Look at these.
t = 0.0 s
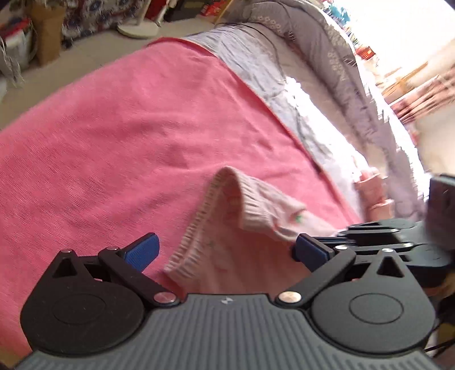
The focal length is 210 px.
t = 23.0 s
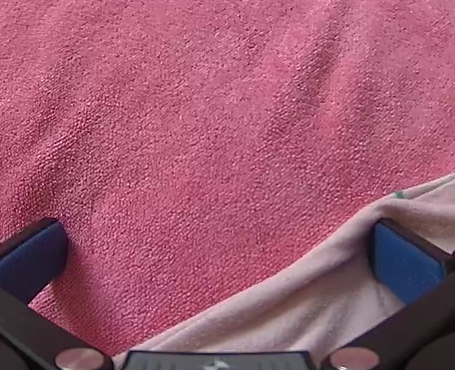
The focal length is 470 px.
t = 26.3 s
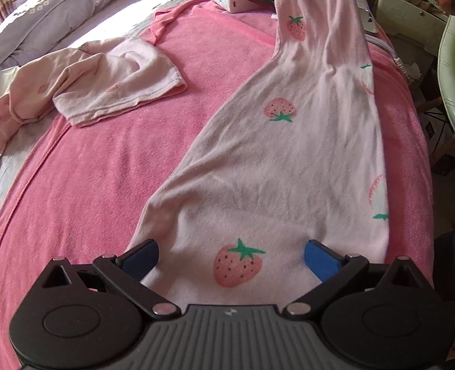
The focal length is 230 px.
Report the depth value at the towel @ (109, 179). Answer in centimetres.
19.8
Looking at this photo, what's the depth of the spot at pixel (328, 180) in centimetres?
16.4
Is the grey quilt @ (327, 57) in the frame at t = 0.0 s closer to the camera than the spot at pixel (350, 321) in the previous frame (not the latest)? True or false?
False
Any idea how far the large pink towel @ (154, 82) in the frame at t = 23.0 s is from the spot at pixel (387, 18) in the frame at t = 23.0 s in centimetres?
9.6
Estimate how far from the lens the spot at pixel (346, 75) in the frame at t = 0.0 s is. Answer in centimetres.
74.9
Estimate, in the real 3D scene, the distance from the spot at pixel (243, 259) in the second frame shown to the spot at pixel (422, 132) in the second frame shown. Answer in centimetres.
7.7
